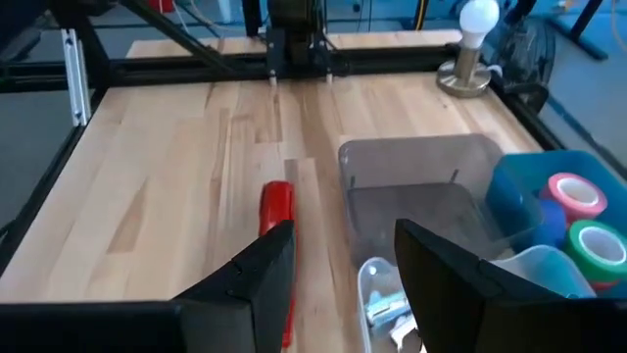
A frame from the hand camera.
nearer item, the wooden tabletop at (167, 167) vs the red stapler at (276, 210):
red stapler
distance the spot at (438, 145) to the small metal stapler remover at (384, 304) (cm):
20.6
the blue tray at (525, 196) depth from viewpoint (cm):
34.1
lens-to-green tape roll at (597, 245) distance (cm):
33.1
